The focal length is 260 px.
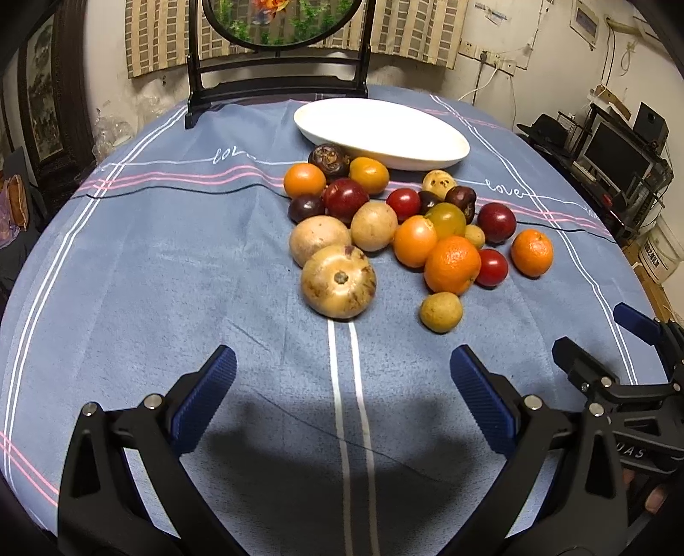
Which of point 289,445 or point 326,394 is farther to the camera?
point 326,394

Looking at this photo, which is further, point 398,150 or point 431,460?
point 398,150

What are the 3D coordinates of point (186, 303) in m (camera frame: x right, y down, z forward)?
(-0.107, 0.022, 0.157)

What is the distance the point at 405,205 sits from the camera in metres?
0.22

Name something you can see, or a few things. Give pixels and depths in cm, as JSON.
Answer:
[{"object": "cloth", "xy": [170, 278], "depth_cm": 16.8}, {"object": "big tan fruit", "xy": [338, 282], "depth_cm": 15.2}]

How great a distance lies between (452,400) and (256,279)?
0.15 m

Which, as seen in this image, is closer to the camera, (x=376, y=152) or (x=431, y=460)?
(x=431, y=460)

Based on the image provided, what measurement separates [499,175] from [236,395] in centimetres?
42.0

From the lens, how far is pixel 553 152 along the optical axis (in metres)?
0.81

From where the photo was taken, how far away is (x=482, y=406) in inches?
2.96

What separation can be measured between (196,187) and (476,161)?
39.0cm

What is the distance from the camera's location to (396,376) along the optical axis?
5.64 inches

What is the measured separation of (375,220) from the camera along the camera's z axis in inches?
7.35

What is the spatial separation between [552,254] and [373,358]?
0.20 metres

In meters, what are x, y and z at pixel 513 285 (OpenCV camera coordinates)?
(0.153, 0.012, 0.199)

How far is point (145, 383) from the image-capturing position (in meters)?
0.12

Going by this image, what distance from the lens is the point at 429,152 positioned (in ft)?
1.10

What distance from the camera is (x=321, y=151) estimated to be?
0.824 feet
